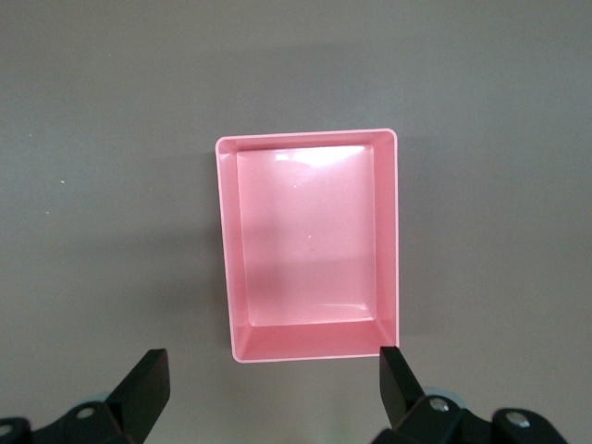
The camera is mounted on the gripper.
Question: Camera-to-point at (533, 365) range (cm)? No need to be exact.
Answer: Maybe 62cm.

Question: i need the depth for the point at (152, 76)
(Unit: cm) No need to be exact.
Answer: It's roughly 55cm from the lens.

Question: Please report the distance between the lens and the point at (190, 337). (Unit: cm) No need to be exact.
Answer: That's 62cm.

